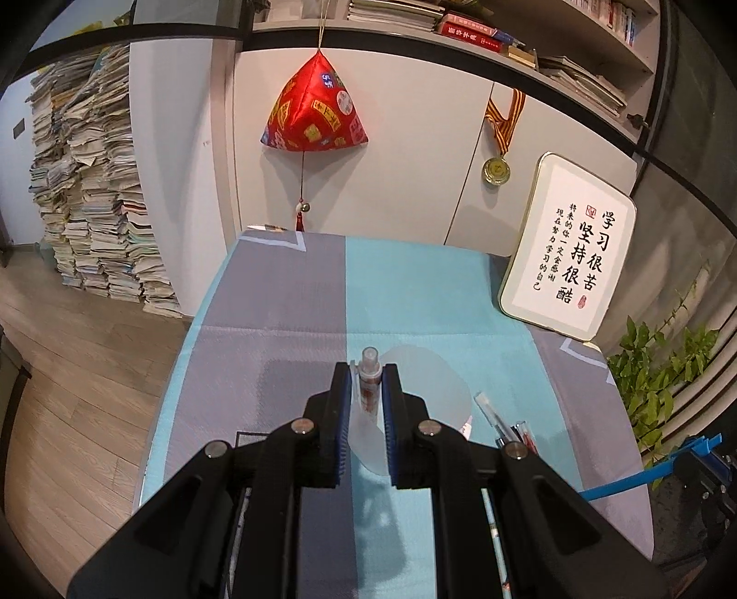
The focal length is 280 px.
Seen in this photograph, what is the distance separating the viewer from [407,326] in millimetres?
329

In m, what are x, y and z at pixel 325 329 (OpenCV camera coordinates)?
(-0.049, 0.032, 0.308)

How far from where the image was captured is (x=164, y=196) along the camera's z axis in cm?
50.1

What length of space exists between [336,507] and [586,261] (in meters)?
0.428

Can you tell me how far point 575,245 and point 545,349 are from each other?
0.153 m

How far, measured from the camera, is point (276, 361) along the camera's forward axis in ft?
0.888

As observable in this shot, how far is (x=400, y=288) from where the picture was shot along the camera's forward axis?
374 millimetres

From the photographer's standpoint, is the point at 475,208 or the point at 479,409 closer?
the point at 479,409

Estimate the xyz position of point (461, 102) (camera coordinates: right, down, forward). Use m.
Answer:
(0.182, -0.396, 0.442)

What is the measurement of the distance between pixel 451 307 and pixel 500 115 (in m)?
0.420

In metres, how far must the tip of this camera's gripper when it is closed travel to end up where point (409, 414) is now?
0.045

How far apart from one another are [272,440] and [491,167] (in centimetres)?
63.9

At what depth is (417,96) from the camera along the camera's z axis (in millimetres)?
440

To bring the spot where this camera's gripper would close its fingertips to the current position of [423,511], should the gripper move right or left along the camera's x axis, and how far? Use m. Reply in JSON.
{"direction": "right", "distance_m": 0.045}

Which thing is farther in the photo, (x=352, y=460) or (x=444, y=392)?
(x=352, y=460)

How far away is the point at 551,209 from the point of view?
0.310 m

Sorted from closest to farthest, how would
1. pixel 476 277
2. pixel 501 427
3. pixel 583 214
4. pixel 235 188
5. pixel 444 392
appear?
1. pixel 444 392
2. pixel 501 427
3. pixel 583 214
4. pixel 476 277
5. pixel 235 188

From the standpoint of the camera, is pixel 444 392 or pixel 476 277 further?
pixel 476 277

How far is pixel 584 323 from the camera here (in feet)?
1.125

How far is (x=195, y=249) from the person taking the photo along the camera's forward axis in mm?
617

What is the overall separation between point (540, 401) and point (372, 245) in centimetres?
32.5

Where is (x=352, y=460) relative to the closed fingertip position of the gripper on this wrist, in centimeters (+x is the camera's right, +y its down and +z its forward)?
(-1.5, 10.2, 8.3)

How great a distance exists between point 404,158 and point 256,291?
412 millimetres

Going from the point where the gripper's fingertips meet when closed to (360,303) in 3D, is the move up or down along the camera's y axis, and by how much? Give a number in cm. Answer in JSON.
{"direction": "up", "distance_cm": 3.1}

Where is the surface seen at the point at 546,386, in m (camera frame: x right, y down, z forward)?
(0.220, 0.107, 0.291)

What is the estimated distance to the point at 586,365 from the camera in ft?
1.051

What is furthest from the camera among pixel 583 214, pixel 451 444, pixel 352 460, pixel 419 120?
pixel 419 120
